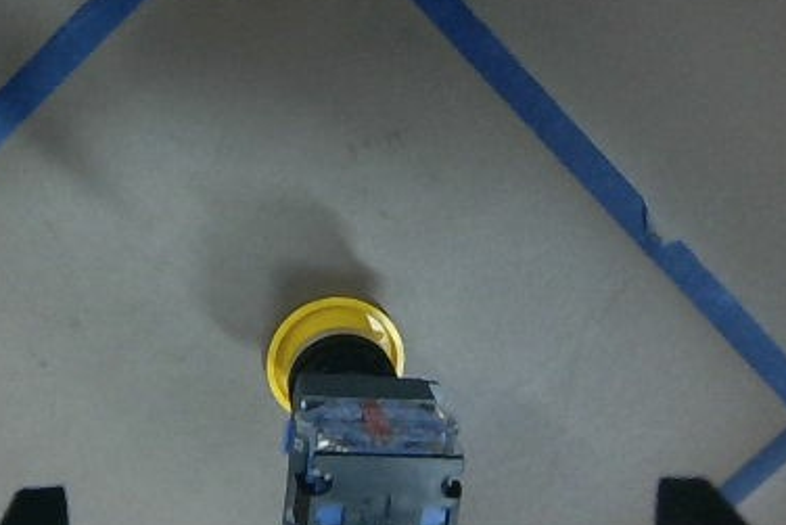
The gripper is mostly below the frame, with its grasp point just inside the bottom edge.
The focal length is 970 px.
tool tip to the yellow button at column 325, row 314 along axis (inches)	3.7
